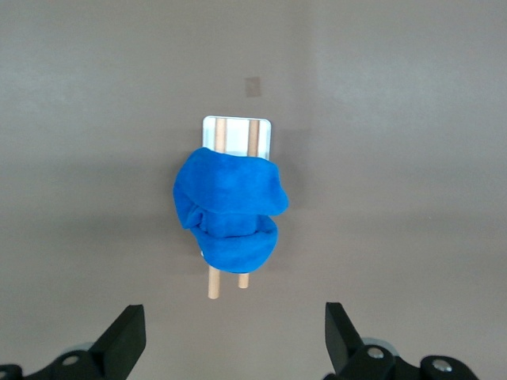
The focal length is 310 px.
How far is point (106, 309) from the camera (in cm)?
54.8
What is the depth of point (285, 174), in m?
0.513
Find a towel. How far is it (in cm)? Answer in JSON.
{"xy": [226, 194], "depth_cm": 37.4}
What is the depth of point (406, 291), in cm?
57.4
